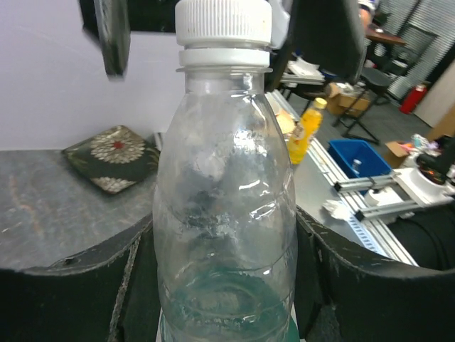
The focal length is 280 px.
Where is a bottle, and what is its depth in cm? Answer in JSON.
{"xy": [225, 235], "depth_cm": 8.7}
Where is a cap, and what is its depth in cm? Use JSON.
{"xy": [320, 102], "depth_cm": 77.2}
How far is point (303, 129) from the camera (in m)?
0.823
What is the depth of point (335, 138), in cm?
267.6
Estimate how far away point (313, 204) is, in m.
0.791
